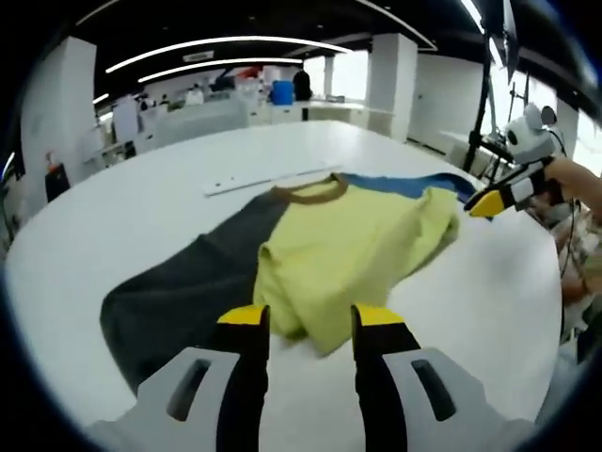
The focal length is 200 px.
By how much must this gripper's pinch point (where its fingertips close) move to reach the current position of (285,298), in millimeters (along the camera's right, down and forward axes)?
(-17, 11, 29)

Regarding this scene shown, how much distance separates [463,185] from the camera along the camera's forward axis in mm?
370

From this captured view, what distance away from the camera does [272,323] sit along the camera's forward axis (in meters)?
0.14

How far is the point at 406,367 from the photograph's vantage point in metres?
0.05

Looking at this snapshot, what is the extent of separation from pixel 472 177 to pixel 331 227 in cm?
58.7

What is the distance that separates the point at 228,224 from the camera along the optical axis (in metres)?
0.24

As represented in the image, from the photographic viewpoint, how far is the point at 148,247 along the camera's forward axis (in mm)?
201

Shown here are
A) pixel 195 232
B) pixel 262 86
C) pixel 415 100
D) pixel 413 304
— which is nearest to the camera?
pixel 413 304

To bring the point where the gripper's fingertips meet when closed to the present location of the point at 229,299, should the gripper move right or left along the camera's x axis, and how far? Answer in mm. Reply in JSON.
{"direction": "left", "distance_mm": 67}

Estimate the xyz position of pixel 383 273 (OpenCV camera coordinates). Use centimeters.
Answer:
(6.7, 4.7, 16.9)

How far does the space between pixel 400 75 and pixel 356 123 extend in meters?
1.93

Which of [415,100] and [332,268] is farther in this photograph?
[415,100]

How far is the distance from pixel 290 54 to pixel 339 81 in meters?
1.96

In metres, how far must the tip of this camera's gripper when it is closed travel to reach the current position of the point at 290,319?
0.03

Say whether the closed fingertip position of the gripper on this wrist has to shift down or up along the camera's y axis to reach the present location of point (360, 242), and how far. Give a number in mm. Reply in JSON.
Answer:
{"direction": "up", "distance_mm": 27}

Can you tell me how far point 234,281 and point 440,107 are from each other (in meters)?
5.00

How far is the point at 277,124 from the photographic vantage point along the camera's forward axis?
2.804 feet

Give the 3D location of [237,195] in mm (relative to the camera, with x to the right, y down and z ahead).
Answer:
(-118, -43, 311)

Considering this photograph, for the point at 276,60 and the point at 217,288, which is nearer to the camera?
the point at 217,288

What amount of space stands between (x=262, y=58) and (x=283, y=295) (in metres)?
6.90

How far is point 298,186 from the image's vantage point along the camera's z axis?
33.1cm

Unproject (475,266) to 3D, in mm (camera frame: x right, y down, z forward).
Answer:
(218, 59, 190)

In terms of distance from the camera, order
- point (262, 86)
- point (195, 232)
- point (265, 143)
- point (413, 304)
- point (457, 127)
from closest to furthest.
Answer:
1. point (413, 304)
2. point (195, 232)
3. point (265, 143)
4. point (457, 127)
5. point (262, 86)

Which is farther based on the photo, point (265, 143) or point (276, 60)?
point (276, 60)

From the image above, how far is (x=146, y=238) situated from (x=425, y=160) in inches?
28.42

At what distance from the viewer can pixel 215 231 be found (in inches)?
9.22

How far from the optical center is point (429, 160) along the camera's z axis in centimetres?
55.0
